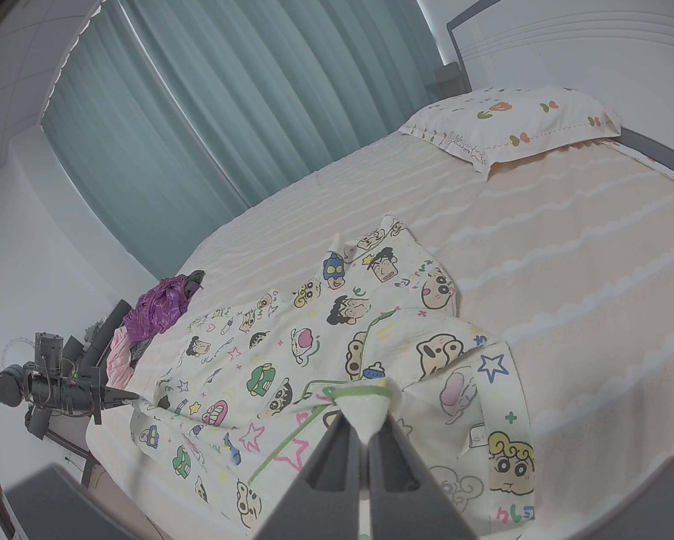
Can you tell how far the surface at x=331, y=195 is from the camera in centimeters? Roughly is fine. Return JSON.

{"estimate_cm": 69}

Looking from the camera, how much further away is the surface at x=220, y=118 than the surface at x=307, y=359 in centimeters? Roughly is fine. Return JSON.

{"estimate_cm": 106}

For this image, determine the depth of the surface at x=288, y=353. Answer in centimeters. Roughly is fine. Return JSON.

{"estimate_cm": 27}

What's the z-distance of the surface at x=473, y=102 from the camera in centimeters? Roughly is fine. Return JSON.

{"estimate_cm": 54}

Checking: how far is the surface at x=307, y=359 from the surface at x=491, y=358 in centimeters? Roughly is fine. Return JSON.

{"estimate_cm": 18}

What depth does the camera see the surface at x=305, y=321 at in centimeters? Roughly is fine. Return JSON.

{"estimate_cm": 29}

